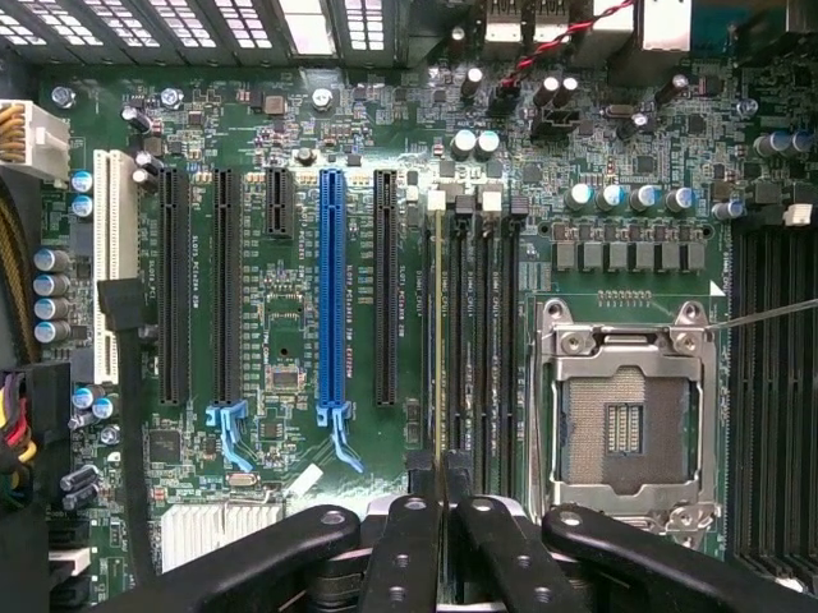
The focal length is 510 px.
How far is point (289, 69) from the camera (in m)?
0.197
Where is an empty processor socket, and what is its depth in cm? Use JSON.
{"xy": [624, 414], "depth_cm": 19.9}
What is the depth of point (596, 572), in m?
0.094
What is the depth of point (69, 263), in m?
0.194
